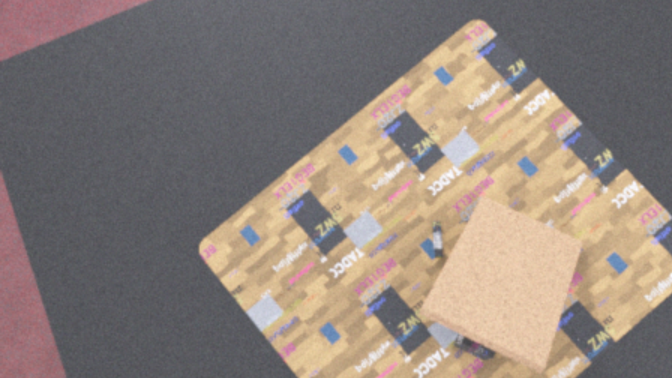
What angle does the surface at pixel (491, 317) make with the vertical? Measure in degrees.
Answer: 49 deg
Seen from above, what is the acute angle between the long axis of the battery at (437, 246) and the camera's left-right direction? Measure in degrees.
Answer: 87 deg
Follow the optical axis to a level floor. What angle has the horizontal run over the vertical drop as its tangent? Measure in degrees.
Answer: 16 deg
